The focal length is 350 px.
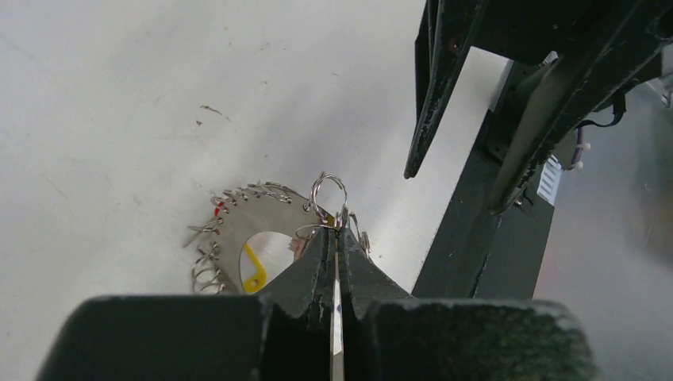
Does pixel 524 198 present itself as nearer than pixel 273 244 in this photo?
No

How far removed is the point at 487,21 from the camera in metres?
0.154

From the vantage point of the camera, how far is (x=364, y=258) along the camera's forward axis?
0.352 feet

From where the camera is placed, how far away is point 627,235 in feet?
1.456

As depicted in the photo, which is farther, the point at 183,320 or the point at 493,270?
the point at 493,270

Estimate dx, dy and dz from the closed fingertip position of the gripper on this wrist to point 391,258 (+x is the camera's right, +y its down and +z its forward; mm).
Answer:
(47, 40, 164)

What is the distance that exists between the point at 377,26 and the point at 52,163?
327mm

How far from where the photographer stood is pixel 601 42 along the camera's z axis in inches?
4.37

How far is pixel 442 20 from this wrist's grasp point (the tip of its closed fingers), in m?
0.093

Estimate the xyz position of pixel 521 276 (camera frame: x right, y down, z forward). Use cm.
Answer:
(18.9, 8.7, 36.0)

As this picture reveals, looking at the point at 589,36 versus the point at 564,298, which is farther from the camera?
the point at 564,298

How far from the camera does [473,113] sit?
0.402 meters

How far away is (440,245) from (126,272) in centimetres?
26.5

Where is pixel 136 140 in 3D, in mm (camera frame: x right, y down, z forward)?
(-159, -41, 264)

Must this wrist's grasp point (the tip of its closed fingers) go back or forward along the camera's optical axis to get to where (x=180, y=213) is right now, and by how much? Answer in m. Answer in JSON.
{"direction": "forward", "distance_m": 0.112}

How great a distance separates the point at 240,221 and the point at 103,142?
0.385 feet

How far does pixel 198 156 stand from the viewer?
0.277 meters

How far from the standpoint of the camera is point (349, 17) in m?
0.373

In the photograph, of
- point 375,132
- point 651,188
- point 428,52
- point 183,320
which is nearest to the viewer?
point 183,320

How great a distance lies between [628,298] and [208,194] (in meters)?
0.490

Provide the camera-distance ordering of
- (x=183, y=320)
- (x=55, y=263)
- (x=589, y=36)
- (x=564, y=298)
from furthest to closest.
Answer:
1. (x=564, y=298)
2. (x=55, y=263)
3. (x=589, y=36)
4. (x=183, y=320)

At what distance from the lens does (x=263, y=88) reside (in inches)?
12.38

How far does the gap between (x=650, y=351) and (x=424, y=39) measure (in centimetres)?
47.2

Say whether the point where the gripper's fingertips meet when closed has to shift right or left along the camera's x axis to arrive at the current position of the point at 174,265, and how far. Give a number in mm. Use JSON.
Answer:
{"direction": "left", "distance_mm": 120}

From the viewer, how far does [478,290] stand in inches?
13.22

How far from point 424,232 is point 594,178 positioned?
0.937 ft

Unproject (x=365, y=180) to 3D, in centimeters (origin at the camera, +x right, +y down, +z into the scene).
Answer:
(2.3, -1.2, 32.6)
